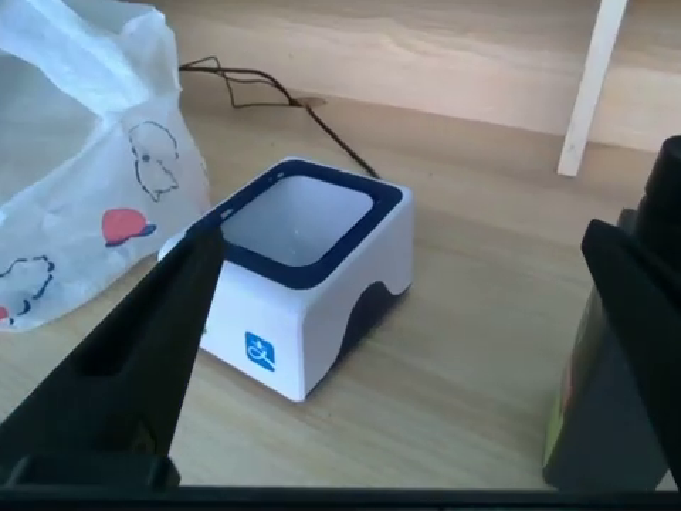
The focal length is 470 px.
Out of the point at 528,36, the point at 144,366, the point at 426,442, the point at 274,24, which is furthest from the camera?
the point at 274,24

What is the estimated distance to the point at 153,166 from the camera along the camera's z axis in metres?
0.32

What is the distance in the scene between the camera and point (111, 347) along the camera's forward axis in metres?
0.08

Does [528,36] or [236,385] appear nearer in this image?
[236,385]

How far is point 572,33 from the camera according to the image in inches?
15.82

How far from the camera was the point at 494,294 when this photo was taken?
29.4 centimetres

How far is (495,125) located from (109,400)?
48.7cm

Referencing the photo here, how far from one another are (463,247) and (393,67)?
283 millimetres

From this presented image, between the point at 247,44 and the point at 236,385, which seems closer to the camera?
the point at 236,385

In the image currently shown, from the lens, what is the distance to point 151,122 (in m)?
0.33

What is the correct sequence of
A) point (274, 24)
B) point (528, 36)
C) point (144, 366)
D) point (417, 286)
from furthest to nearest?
point (274, 24) > point (528, 36) > point (417, 286) > point (144, 366)

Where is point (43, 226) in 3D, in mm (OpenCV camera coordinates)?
(-179, -18, 292)

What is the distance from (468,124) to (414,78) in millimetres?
83

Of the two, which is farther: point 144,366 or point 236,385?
point 236,385

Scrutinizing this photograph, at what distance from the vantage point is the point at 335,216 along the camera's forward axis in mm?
275

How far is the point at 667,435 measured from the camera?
0.08 meters

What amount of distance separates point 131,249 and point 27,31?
215 mm

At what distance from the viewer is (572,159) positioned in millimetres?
397

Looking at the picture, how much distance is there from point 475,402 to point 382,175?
248 millimetres

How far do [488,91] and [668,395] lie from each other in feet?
1.47

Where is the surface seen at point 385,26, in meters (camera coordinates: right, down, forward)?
(0.049, -0.250, 0.502)

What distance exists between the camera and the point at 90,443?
6.6cm

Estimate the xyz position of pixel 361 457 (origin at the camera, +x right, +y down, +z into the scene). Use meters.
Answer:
(0.010, 0.097, 0.220)
